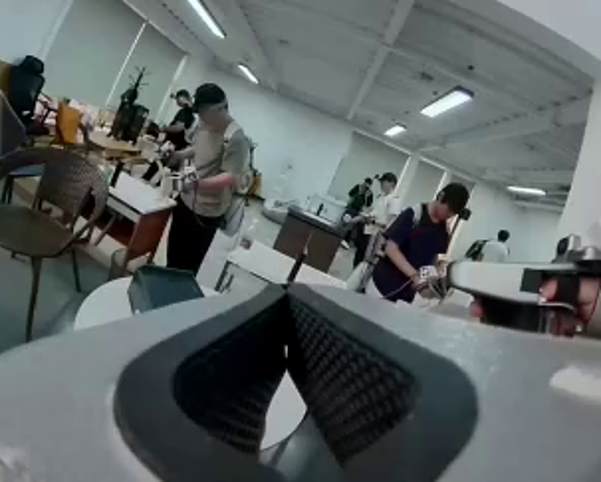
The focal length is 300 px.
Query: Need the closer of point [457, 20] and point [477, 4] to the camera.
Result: point [477, 4]
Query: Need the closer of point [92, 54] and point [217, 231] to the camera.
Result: point [217, 231]
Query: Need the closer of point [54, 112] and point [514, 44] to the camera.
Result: point [514, 44]
